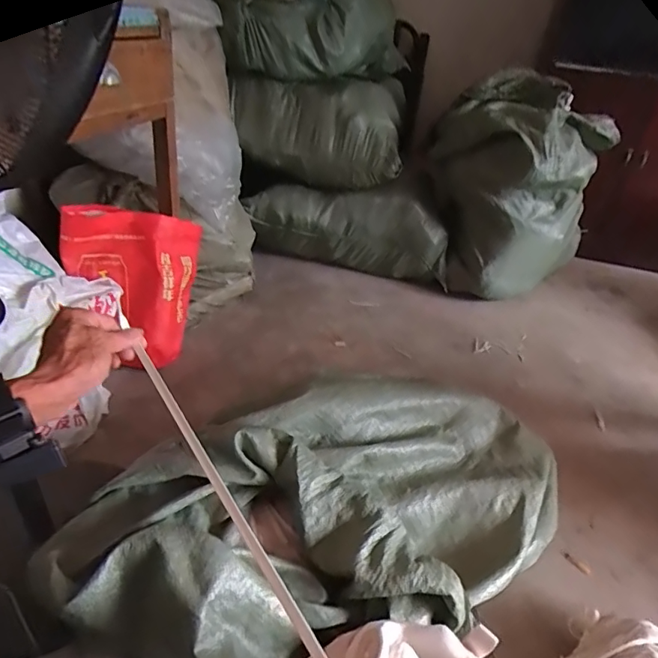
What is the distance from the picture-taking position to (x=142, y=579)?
0.658 m

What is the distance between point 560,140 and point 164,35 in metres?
1.155

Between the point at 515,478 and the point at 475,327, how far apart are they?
2.632 feet

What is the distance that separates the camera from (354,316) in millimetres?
1651

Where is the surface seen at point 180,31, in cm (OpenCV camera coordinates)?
(-33.2, -66.3, 108.5)

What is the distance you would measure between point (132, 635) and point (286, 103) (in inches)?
57.29

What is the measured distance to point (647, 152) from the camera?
2.005 meters

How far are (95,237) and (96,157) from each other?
19.1cm

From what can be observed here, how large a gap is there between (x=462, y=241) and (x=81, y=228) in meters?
1.201

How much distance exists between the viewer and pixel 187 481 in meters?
0.784

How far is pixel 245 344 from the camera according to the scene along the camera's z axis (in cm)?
143.1

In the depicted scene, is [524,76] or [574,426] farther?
[524,76]

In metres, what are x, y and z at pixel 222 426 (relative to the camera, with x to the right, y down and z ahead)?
(-0.187, 0.171, 0.858)

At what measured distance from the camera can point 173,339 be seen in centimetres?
130.3

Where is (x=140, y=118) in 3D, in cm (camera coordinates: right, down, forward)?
(-40.6, -45.5, 104.8)

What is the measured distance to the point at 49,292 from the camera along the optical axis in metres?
1.054

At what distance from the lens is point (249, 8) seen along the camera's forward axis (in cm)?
127.6

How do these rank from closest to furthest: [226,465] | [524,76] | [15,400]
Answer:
[15,400]
[226,465]
[524,76]

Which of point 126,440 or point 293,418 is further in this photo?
point 126,440

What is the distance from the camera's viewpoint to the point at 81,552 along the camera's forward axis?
722 millimetres

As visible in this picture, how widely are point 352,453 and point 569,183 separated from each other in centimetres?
119.8

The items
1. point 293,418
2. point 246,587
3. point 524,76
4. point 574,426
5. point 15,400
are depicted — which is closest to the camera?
point 15,400

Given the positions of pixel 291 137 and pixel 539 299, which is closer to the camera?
pixel 291 137
